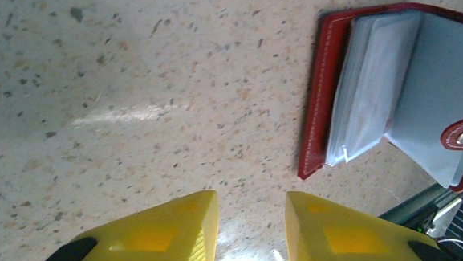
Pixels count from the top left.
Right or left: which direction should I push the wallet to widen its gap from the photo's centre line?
right

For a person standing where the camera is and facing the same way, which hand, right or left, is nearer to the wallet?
right

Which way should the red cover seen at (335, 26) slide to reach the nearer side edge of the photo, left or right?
right

